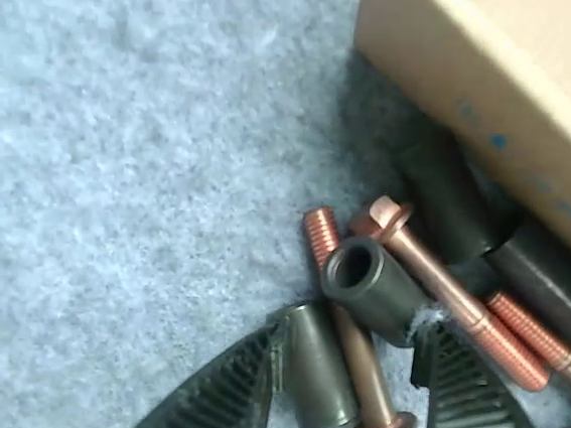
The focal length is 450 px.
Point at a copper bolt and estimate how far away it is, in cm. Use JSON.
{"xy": [384, 221], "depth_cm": 12.0}
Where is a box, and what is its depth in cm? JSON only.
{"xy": [534, 81], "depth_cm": 8.1}
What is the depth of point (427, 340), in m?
0.111
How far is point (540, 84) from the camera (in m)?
0.082
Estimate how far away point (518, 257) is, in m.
0.122
